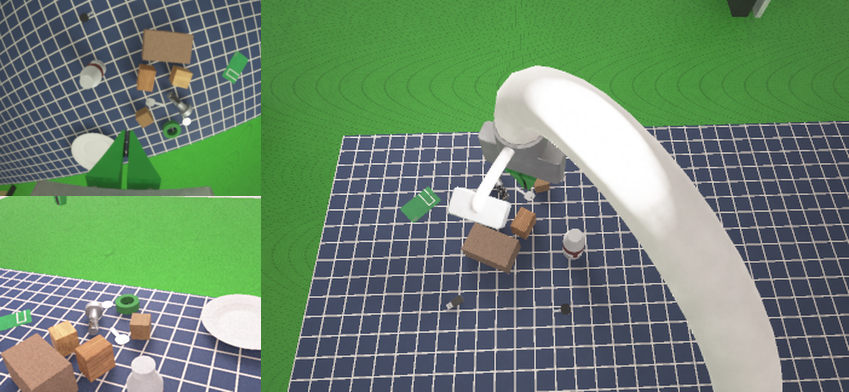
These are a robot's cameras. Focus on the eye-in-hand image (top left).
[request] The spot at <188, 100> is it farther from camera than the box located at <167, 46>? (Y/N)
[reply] Y
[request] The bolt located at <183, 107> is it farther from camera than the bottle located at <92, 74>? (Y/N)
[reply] Y
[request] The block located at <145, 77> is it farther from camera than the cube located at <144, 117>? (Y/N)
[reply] N
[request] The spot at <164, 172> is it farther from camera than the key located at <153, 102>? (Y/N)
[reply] Y
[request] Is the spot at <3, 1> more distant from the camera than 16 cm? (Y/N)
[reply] Y
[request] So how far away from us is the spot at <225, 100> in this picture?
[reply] About 0.49 m.
